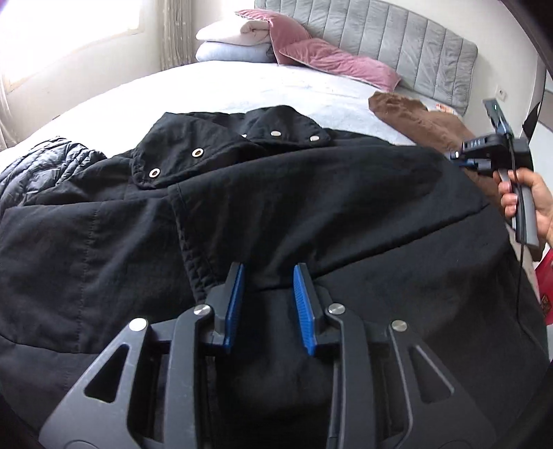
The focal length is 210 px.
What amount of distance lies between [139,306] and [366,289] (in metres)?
0.130

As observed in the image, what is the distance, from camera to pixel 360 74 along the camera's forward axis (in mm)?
832

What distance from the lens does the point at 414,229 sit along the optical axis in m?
0.135

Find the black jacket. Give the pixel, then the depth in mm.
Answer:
(311,214), 138 mm

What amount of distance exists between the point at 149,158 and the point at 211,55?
4.680 ft

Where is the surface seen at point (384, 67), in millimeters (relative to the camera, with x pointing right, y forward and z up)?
(625, 804, 849)

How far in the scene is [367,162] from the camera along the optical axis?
0.159 meters

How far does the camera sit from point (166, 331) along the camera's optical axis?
6.6 cm

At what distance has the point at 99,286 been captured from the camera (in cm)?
9.6

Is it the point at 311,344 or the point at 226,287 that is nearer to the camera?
the point at 311,344

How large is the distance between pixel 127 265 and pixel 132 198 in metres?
0.061

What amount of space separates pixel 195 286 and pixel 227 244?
32 millimetres

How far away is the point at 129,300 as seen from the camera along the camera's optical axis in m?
0.097

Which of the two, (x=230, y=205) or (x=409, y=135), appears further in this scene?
(x=409, y=135)

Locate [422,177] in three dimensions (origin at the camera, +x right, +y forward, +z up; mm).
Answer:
(148, 163, 44)

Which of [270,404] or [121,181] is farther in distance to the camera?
[121,181]

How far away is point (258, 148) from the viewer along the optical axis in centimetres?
19.5

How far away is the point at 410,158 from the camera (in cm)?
17.0

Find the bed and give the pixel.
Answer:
(214, 90)
